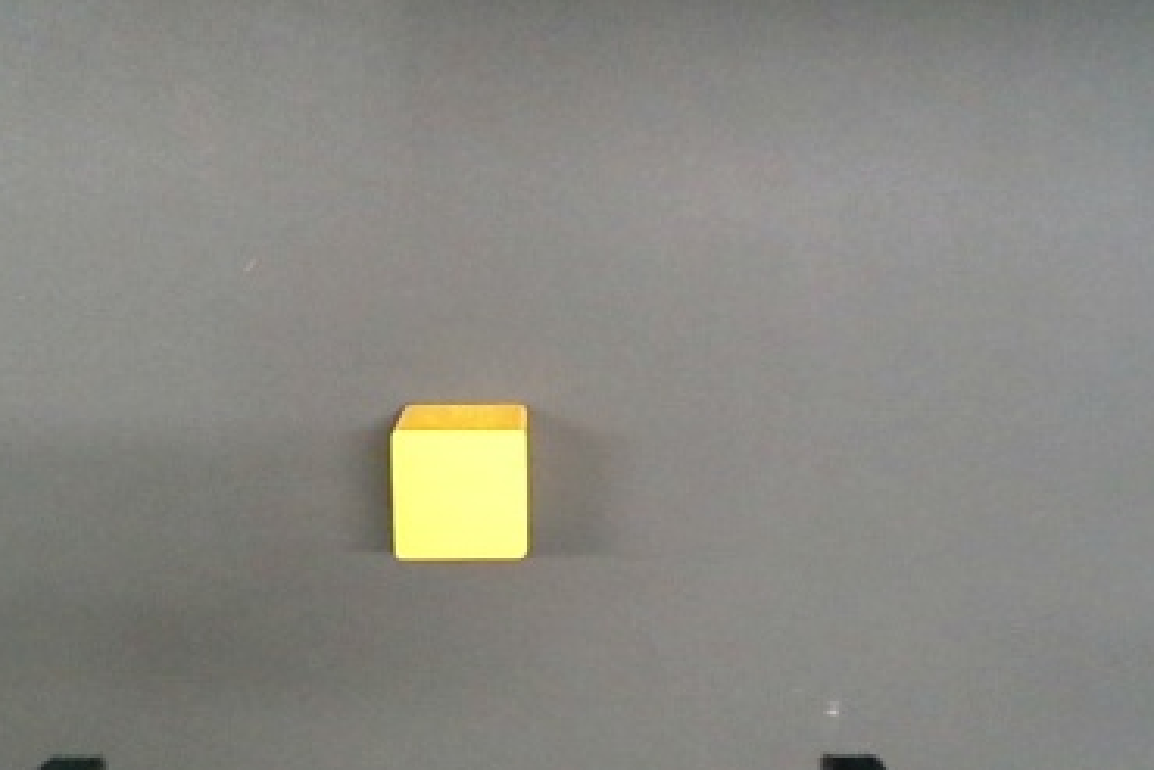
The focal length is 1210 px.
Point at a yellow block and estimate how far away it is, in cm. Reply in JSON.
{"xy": [460, 453], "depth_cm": 44.9}
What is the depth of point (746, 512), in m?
0.50
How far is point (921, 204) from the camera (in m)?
0.48
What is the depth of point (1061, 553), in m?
0.51
